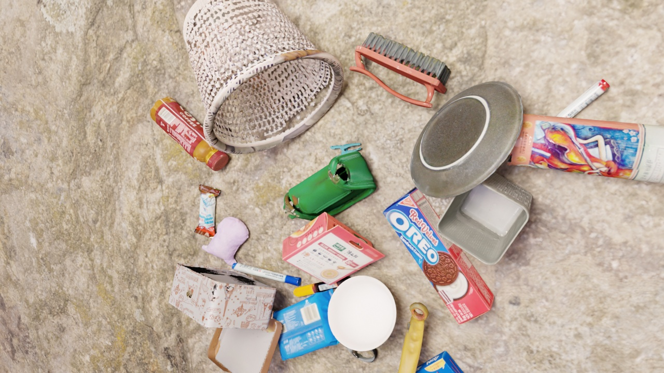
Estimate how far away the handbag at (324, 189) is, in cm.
75.4
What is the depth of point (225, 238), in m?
0.91
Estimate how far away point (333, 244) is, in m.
0.76
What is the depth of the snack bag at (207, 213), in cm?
95.1
